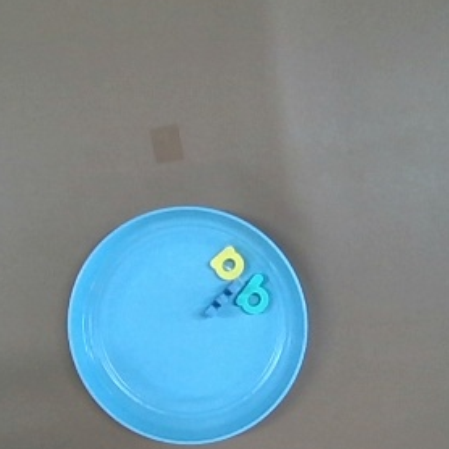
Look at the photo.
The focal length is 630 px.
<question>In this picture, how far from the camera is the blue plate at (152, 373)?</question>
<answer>539 mm.</answer>
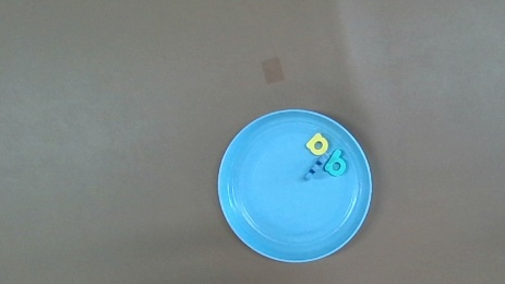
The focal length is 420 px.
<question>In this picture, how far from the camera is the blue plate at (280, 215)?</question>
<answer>567 mm.</answer>
